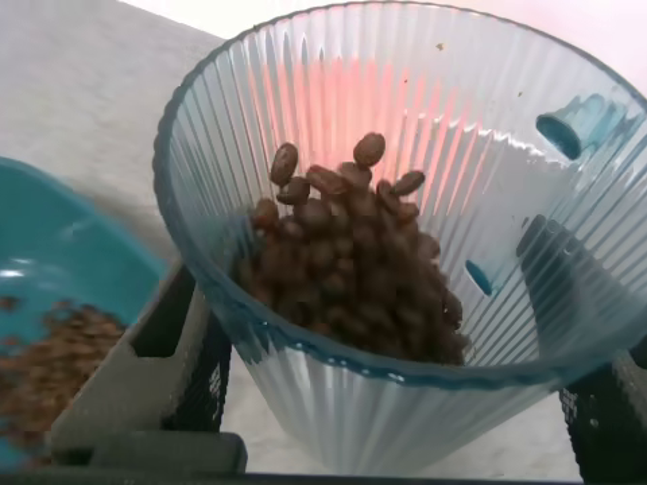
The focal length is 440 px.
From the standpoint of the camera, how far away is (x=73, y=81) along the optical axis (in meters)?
0.420

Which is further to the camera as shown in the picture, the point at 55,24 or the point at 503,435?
the point at 55,24

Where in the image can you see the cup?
[463,160]

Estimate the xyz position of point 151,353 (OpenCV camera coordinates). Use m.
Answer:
(-0.031, 0.020, 0.080)

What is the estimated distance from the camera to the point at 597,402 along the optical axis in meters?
0.079

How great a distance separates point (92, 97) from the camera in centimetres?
41.0

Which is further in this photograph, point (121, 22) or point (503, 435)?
point (121, 22)

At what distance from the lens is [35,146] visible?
374 millimetres

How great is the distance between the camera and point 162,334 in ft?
0.274

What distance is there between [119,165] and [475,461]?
349 mm

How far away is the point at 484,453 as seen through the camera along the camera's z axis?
0.275 meters

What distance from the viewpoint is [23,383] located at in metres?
0.272

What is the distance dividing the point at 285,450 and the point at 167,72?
1.193 ft

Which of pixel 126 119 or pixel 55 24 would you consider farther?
pixel 55 24

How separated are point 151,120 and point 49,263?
6.20 inches

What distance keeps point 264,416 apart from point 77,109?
316 mm

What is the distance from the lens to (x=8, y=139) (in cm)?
37.5

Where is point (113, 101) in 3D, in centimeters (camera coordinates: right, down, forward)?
(-19.0, -12.8, 40.9)
